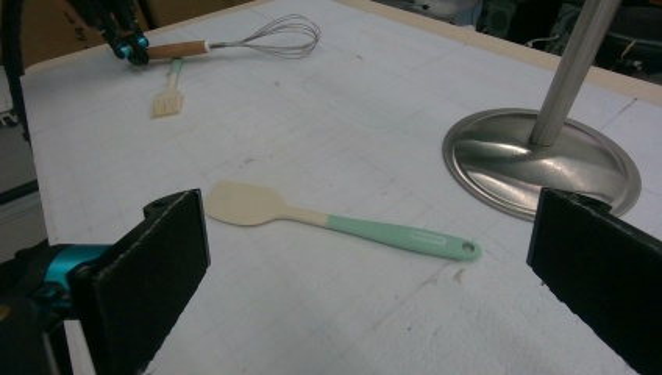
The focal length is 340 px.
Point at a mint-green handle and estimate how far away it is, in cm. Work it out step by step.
Position in the image: (417, 239)
Opposite edges: (328, 222), (480, 253)
Span in pixels = √((480 - 328)² + (253 - 222)²) = 155 px
Physical span ≈ 10.4 cm
Depth = focal length · physical span / span in pixels = 340 · 10.4 / 155 = 22.8 cm
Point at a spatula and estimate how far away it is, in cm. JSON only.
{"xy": [242, 203], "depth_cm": 27.2}
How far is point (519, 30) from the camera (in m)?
1.477
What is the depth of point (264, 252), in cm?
23.7
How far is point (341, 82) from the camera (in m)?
0.407
